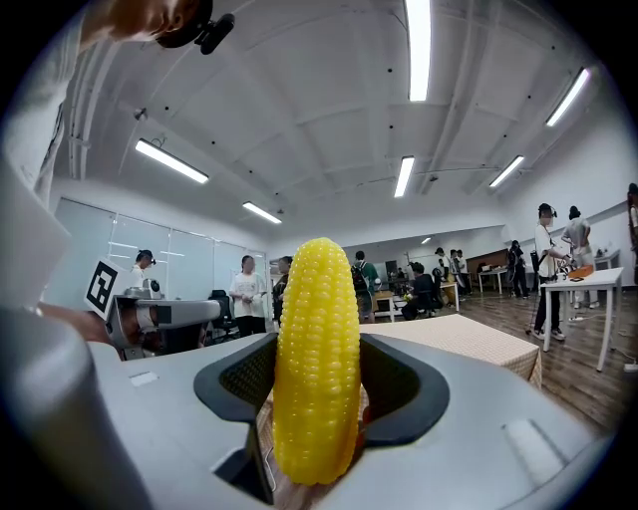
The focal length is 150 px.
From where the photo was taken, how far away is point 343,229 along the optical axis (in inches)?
171.45

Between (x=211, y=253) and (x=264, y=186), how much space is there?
6.812ft

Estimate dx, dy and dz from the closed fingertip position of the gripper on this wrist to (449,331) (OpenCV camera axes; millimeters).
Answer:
(784, 389, 571)

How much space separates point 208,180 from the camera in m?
2.715

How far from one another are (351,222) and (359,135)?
7.757ft

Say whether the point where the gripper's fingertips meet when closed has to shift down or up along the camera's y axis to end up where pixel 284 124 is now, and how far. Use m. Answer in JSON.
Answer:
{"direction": "up", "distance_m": 2.229}

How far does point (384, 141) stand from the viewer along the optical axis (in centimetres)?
232.6

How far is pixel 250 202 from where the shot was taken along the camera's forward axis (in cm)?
276.3

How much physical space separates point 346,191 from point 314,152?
1650 millimetres

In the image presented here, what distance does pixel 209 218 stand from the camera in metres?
3.110

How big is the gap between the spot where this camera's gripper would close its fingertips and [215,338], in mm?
3664

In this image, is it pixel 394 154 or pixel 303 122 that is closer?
pixel 303 122

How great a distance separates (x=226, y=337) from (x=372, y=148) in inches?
192.37

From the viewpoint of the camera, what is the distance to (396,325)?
0.998m

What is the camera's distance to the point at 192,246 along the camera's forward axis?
2624 mm

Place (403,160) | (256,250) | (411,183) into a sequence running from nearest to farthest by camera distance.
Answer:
1. (403,160)
2. (411,183)
3. (256,250)

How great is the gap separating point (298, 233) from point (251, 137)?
310.5 centimetres

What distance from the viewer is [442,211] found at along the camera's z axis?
11.160ft

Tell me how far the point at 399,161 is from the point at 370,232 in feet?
6.407

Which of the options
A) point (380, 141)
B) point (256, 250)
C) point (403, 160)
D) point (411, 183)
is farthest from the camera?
point (256, 250)

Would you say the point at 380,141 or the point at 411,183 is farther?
the point at 411,183

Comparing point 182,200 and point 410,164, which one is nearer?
point 410,164

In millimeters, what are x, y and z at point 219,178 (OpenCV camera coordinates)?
(-2182, -1737, 2759)

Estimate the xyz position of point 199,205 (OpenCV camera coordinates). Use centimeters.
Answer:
(-274.1, -119.4, 285.2)

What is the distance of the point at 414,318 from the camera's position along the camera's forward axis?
258.7cm

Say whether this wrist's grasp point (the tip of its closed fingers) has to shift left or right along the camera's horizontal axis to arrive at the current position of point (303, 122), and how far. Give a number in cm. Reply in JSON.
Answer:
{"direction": "left", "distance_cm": 23.8}

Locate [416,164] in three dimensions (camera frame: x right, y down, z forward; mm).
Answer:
(2225, -2114, 2769)
